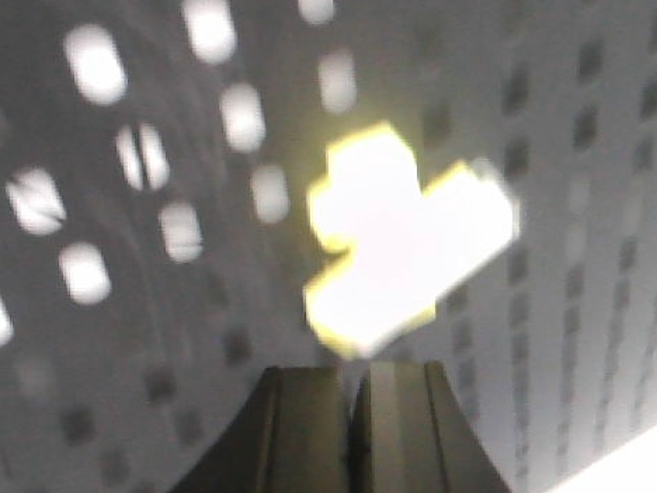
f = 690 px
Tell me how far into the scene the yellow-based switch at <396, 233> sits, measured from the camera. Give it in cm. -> 14.9 centimeters
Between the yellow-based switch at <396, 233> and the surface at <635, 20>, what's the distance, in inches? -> 2.6 inches
